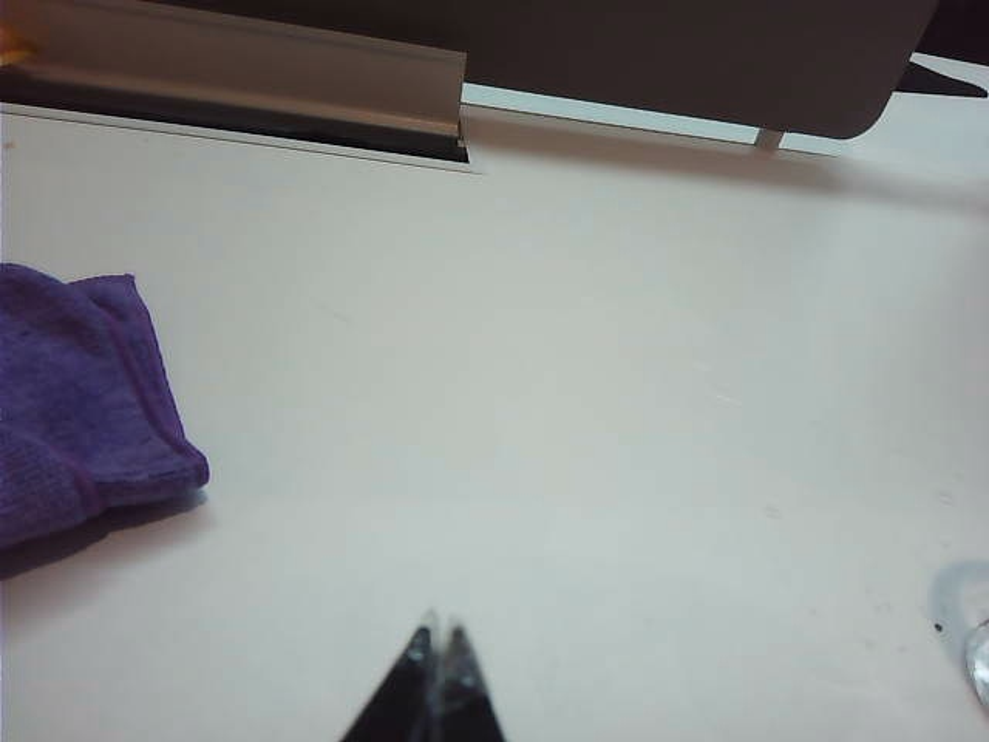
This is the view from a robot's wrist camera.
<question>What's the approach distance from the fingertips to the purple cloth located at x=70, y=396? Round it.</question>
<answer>16 cm</answer>
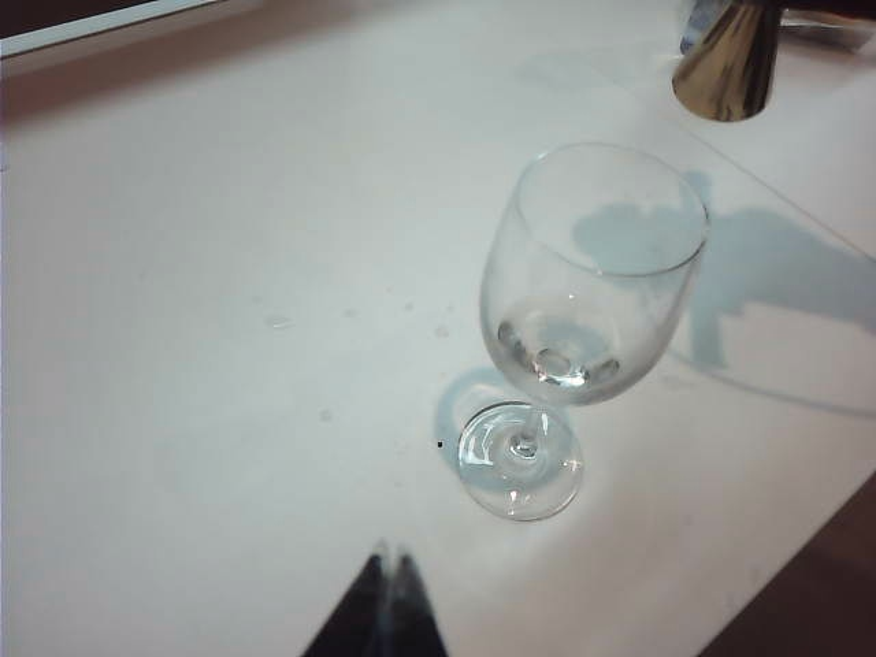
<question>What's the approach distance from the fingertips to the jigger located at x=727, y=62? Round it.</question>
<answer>28 cm</answer>
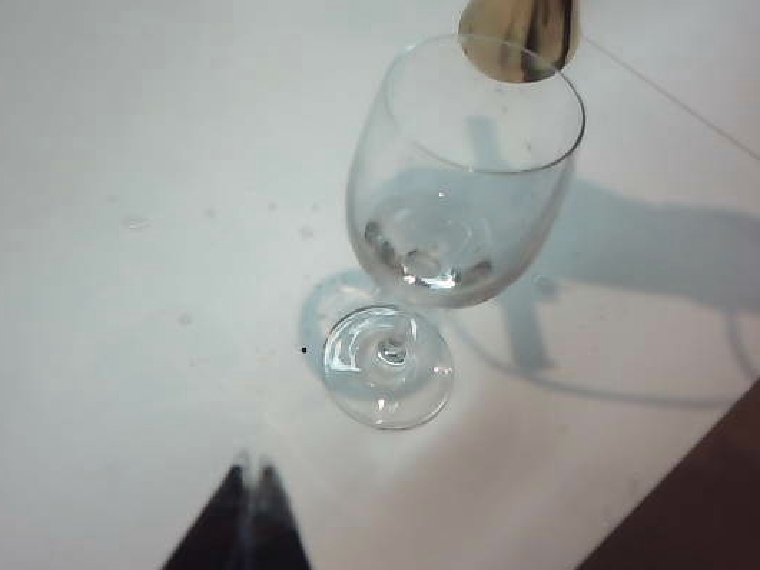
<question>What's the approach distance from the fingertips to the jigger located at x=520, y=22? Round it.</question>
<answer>20 cm</answer>
